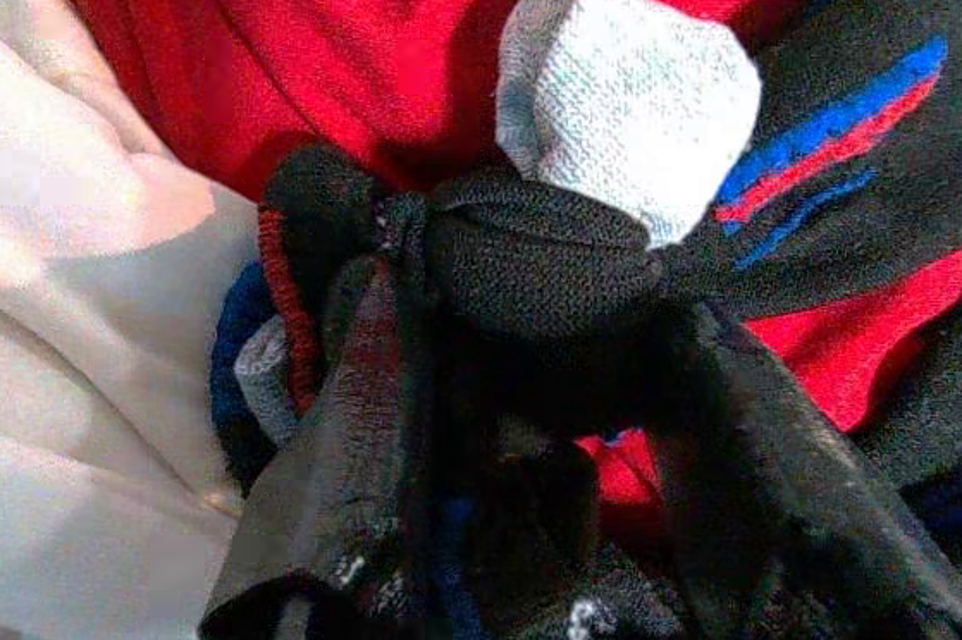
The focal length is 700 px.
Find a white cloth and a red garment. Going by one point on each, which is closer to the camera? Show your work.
White cloth: pixel (627, 98), depth ≈ 8.0 cm
Red garment: pixel (267, 12), depth ≈ 10.4 cm
Comparison: 8.0 < 10.4
Closer to the camera: white cloth
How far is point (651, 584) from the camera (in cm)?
9.9
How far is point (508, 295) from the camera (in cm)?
8.4
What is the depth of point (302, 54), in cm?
10.5
